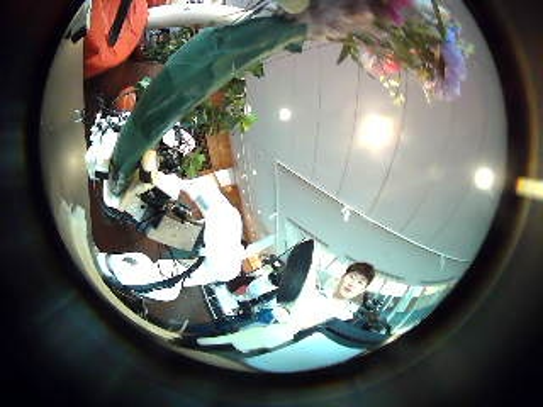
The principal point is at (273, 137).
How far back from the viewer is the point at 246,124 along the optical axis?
2.18m

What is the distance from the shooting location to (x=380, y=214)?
3.735 ft
